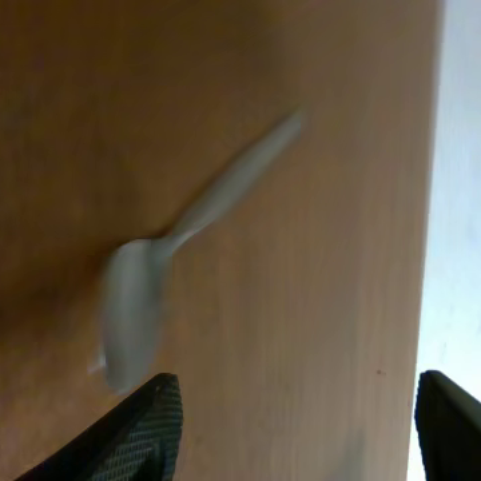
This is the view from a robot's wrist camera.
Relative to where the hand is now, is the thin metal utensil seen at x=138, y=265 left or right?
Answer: left
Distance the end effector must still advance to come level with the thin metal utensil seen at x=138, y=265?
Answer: around 3.8 cm
